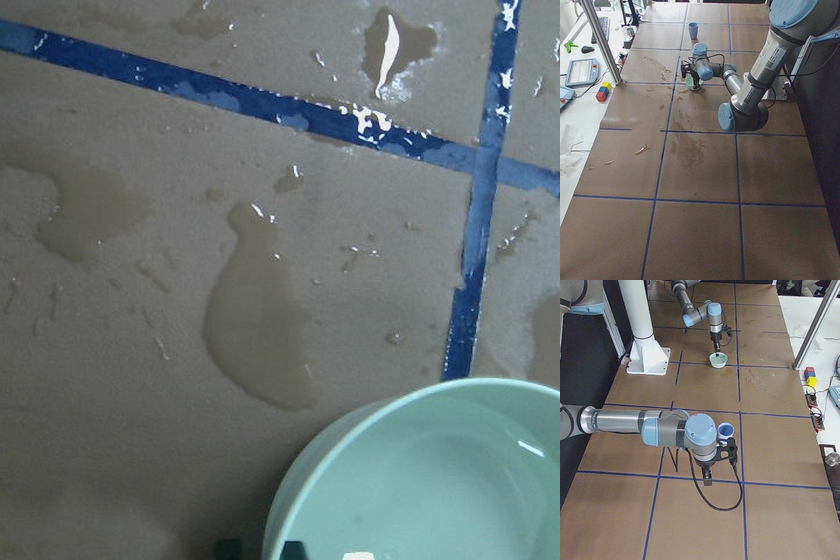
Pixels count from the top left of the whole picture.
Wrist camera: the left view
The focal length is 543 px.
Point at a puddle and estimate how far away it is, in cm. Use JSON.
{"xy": [259, 316], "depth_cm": 17.7}
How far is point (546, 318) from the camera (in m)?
0.19
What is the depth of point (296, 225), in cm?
18.2
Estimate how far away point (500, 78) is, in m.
0.20
